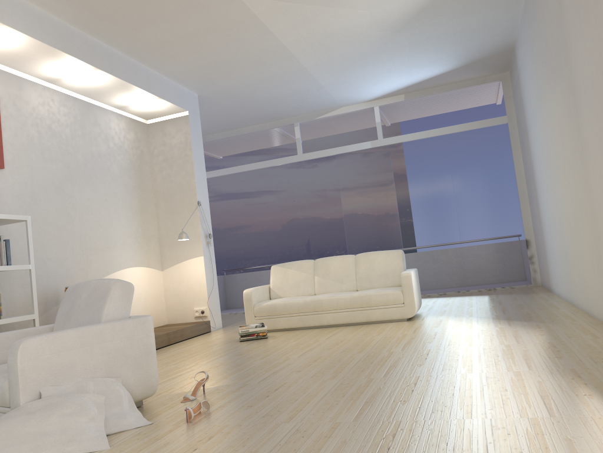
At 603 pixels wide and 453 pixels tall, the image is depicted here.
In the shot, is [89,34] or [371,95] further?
[371,95]

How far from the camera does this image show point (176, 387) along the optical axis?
3.89 metres

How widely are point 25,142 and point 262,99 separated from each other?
4.02 meters

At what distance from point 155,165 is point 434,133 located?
473cm

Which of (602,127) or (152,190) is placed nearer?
(602,127)

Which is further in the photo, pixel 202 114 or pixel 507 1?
pixel 202 114

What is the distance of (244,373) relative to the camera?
4119 mm

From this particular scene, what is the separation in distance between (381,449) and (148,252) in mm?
5931

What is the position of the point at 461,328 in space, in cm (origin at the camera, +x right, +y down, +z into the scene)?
(155, 99, 504)

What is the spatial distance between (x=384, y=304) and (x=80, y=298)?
11.8 ft

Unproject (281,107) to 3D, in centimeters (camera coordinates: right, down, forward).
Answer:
(-36, -209, 917)

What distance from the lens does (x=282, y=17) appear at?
19.3 feet

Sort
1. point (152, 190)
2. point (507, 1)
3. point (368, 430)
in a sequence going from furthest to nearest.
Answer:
point (152, 190) → point (507, 1) → point (368, 430)

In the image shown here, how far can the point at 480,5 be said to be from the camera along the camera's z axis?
617 centimetres

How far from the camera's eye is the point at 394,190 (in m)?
9.31

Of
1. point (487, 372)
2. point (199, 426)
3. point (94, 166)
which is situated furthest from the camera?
point (94, 166)

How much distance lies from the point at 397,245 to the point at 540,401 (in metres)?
6.79

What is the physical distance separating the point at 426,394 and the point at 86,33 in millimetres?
5161

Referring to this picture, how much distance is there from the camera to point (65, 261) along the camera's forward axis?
594 cm

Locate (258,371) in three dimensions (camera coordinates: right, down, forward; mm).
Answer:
(-335, 1139, 4097)

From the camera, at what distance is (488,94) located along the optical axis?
960 centimetres

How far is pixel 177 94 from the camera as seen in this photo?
7.47 metres

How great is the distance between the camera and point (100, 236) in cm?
656
